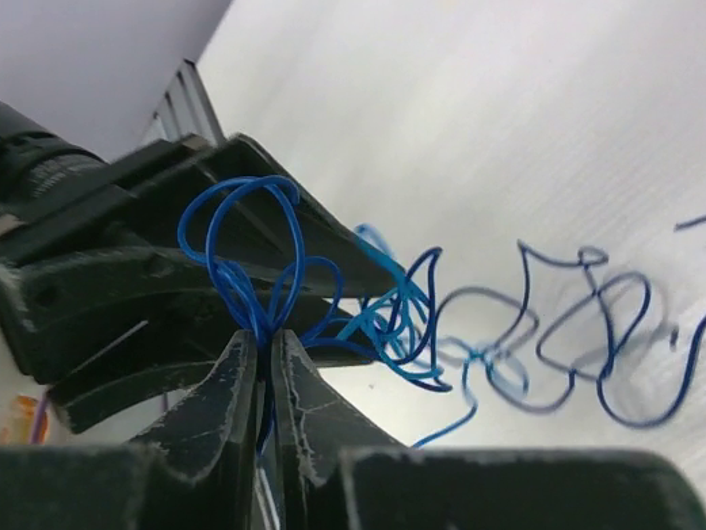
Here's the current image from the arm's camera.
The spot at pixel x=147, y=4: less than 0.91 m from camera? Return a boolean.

True

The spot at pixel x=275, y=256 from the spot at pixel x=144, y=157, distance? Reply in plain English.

roughly 0.062 m

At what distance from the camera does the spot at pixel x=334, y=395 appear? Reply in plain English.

0.099 m from the camera.

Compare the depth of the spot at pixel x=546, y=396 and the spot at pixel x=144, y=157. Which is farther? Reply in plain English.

I think the spot at pixel x=546, y=396.

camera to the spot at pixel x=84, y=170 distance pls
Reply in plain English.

0.210 m from the camera.

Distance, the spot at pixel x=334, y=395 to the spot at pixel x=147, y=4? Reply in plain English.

About 0.616 m.

